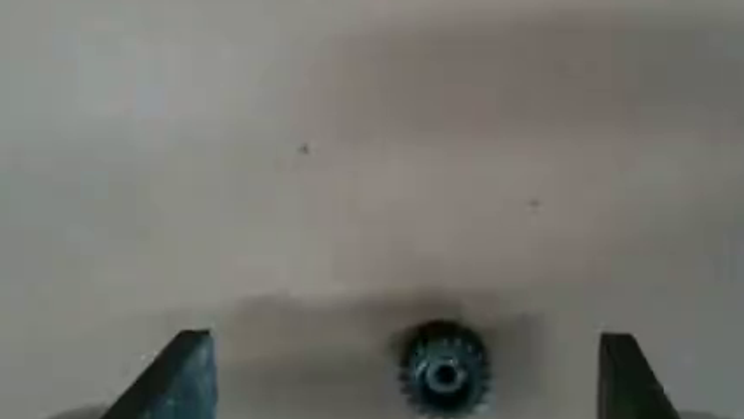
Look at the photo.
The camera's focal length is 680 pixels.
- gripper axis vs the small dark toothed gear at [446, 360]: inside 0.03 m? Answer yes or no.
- Yes
